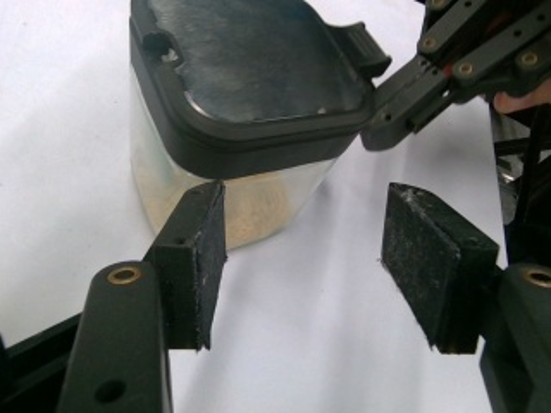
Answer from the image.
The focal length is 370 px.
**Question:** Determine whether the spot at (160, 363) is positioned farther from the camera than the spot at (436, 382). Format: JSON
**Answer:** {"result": false}

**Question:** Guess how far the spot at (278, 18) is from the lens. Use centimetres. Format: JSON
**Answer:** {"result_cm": 14}

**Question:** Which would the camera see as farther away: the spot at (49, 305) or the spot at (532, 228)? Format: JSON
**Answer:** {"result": "spot at (532, 228)"}

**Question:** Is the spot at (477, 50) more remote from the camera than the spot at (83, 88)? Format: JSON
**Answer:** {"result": false}

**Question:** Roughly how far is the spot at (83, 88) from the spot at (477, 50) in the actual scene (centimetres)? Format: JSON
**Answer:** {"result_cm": 20}

